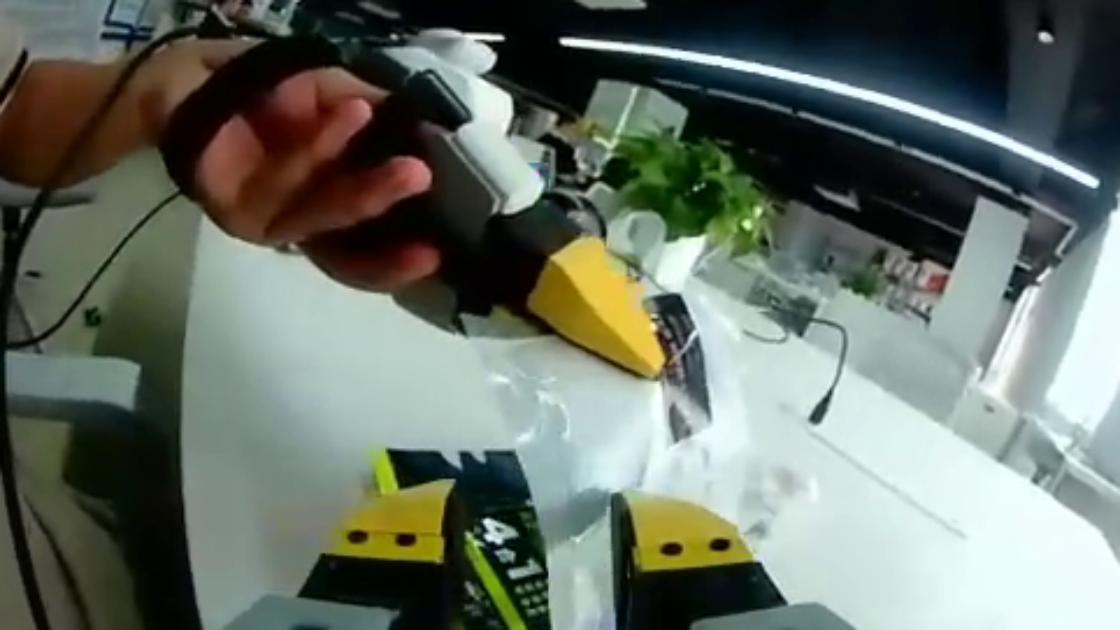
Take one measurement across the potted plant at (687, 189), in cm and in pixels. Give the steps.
Actual size ≈ 25.4 cm
Endpoints: (658, 131), (714, 243)
Apparent size = sqrt((714 - 658)^2 + (243 - 131)^2) = 125 px
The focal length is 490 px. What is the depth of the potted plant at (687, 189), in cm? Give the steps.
Depth = focal length * actual size / apparent size = 490 * 25.4 / 125 = 99.6 cm
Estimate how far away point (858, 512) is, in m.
0.324
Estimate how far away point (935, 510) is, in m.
0.361
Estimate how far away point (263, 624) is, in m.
0.046
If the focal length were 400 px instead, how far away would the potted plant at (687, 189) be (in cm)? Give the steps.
Depth = focal length * actual size / apparent size = 400 * 25.4 / 125 = 81.3 cm
